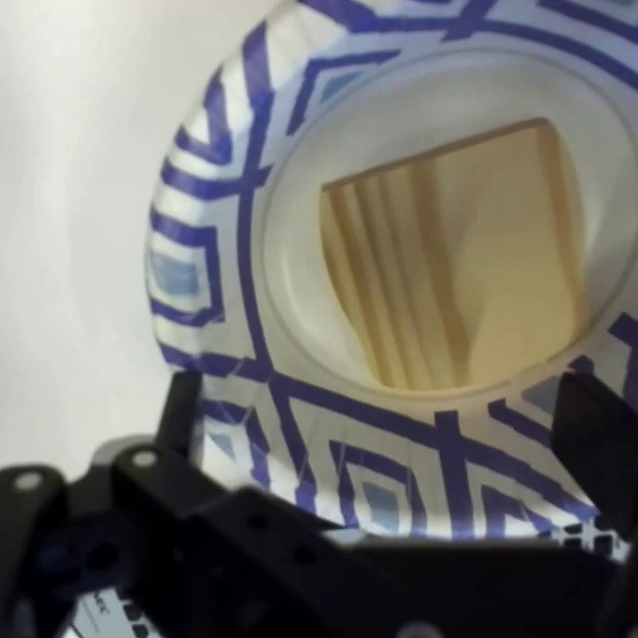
- How wide does the hand have to open to take the striped wooden slab at <452, 224>, in centimeters?
- ~6.3 cm
- What is the depth value of the striped wooden slab at <452, 224>, in centimeters?
- ~16.4 cm
